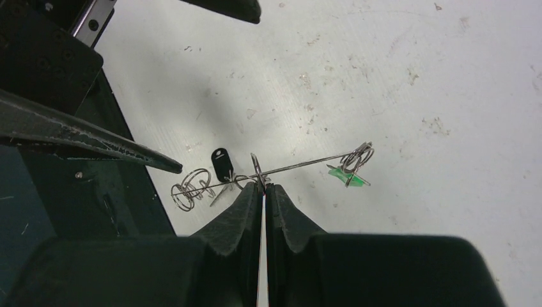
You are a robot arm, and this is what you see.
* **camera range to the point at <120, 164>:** 34.2 centimeters
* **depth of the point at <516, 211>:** 34.1 centimeters
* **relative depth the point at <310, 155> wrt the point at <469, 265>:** 31.1 centimeters
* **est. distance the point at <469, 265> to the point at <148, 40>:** 39.3 centimeters
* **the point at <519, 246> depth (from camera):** 34.0 centimeters
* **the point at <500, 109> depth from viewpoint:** 34.5 centimeters
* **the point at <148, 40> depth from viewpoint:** 34.8 centimeters
